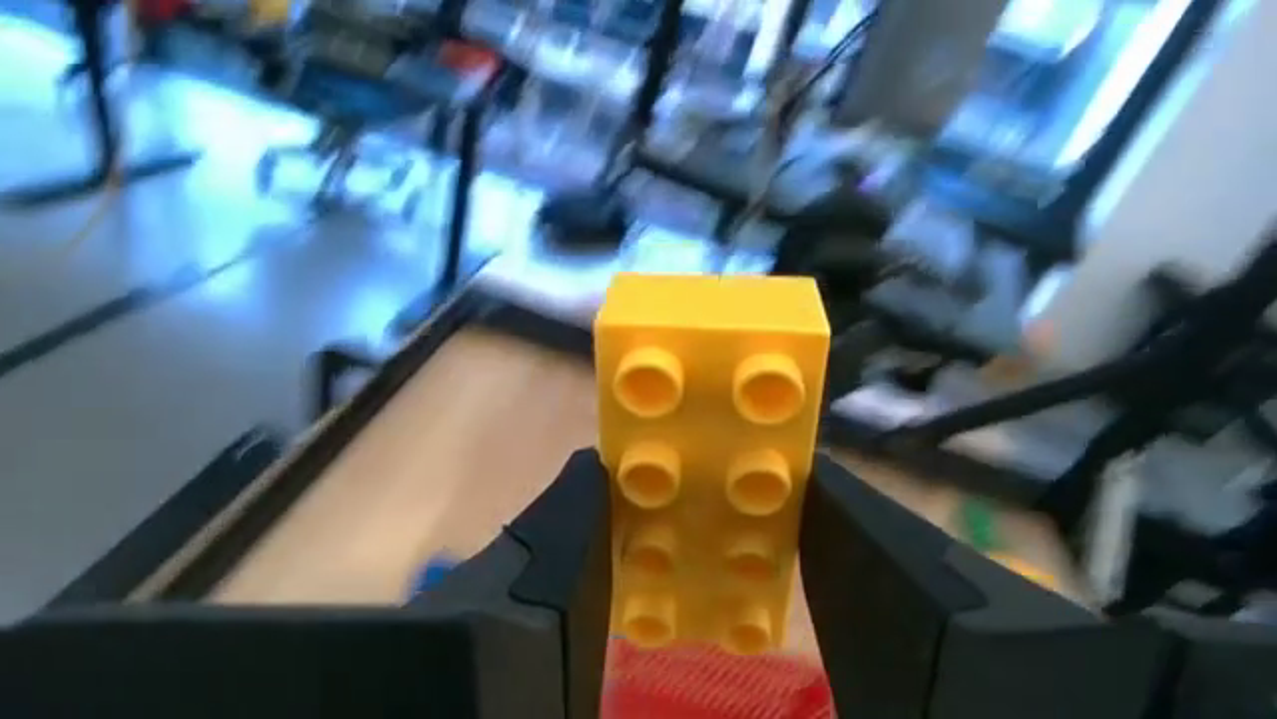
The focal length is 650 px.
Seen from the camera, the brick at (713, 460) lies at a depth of 9.6 cm.
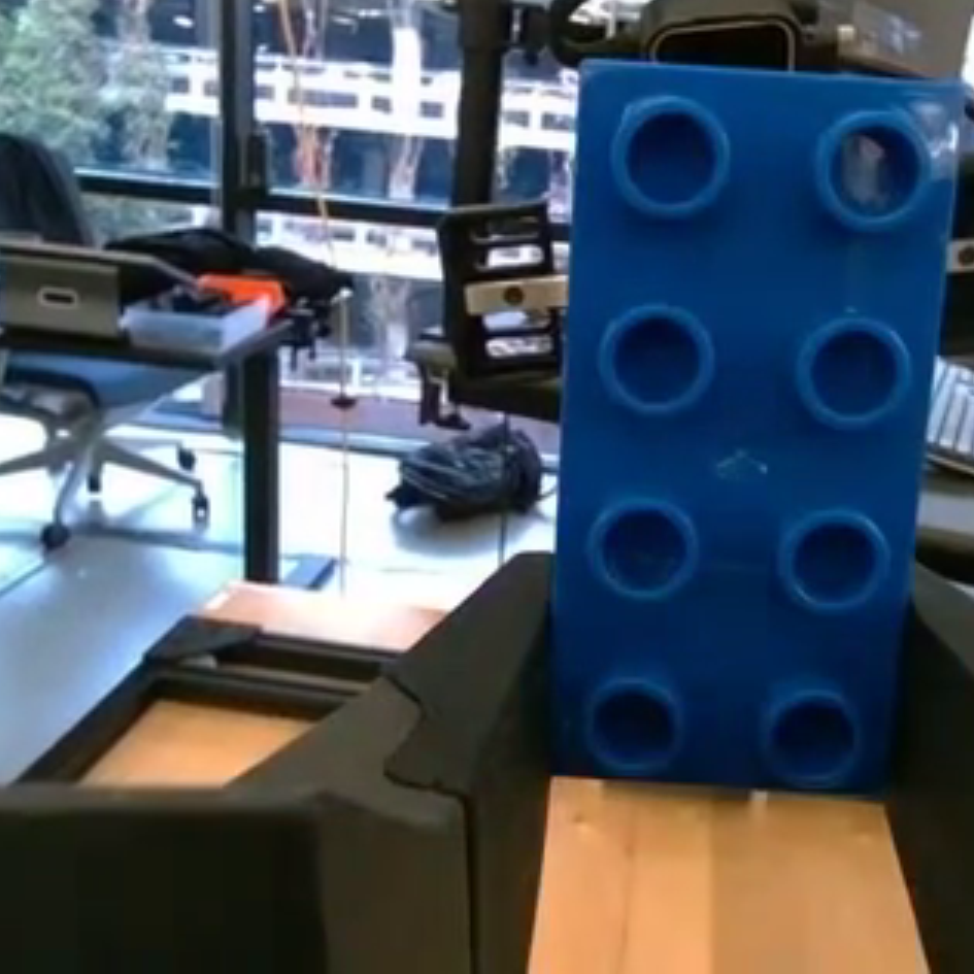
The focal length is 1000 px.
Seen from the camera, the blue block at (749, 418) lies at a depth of 8.5 cm.
